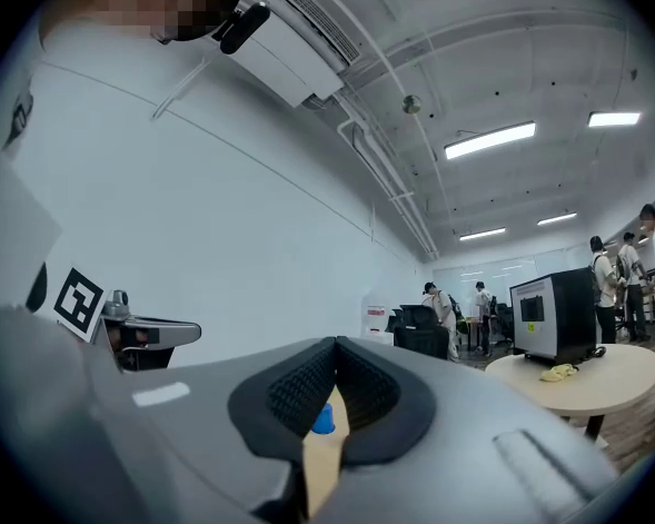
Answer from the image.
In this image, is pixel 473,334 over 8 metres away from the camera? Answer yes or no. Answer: no
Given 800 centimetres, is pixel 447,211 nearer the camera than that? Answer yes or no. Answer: yes
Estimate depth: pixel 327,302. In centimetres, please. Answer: about 152.2 centimetres
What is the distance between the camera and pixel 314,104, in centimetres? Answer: about 125.2 centimetres
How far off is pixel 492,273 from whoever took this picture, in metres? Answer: about 3.591 metres
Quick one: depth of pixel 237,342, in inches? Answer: about 34.7 inches
